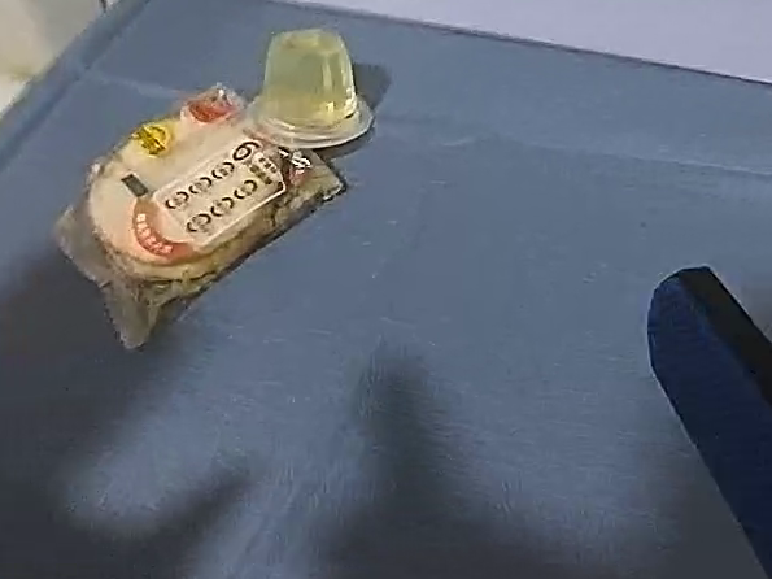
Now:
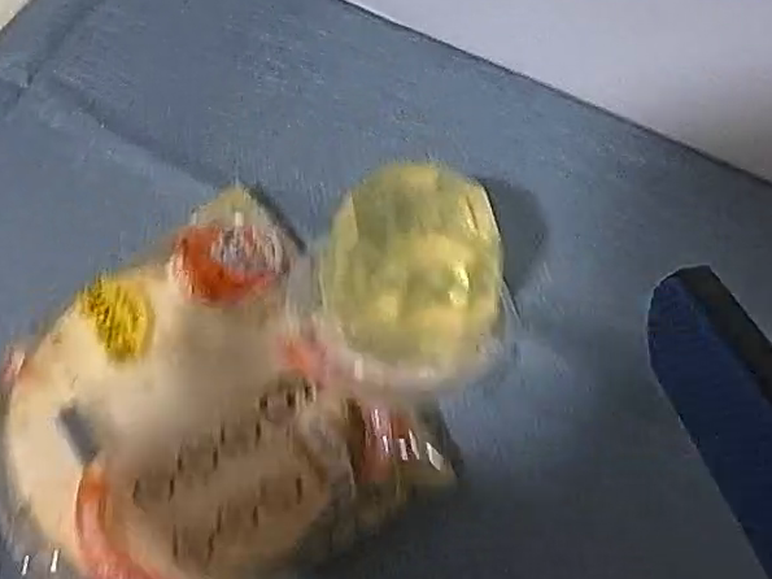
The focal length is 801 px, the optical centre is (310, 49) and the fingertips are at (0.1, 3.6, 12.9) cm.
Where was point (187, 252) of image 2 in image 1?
[191, 106]
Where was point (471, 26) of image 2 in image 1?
out of view
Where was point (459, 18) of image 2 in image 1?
out of view
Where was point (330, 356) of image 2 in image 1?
[268, 131]
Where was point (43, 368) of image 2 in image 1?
[110, 170]
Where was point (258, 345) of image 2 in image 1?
[231, 134]
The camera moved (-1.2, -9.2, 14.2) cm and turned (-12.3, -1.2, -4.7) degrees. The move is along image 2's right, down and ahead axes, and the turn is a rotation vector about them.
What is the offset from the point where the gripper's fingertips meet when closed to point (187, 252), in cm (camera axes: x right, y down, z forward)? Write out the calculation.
In image 1: (191, 106)
Lens distortion: small
Without the rotation = (191, 106) rotated by (12.3, 1.2, 4.7) degrees = (210, -76)
Parallax in y = -76 - 252 = -328 px
Pixels from centre = -76 - 49 = -125 px
Depth = (focal length * move down - pixels from centre * move ahead) / parallax = (801 * (-9.2) - (-125) * 14.2) / (-328) = (-7369.2 - (-1775)) / (-328) = -5594.2 / (-328) = 17.1 cm
Right of the camera = (x - centre x) * depth / focal length = (187 - 310) * 17.1 / 801 = -2.6 cm
Down from the camera = (y - centre y) * depth / focal length = (252 - 49) * 17.1 / 801 = 4.3 cm
Offset = (right, down, depth) - fingertips = (-2.6, 4.3, 17.1) - (0.1, 3.6, 12.9) = (-2.7, 0.7, 4.2) cm
Would closing now pinch that exact spot? no
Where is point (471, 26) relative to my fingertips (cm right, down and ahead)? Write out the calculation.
In image 1: out of view, so can't triangulate
Estimated depth ≈ 19.3 cm
Right of the camera = (x - centre x) * depth / focal length = (471 - 310) * 19.3 / 801 = 3.9 cm
Down from the camera = (y - centre y) * depth / focal length = (26 - 49) * 19.3 / 801 = -0.6 cm
Offset = (right, down, depth) - fingertips = (3.9, -0.6, 19.3) - (0.1, 3.6, 12.9) = (3.8, -4.2, 6.4) cm
Would closing now pinch that exact spot? no
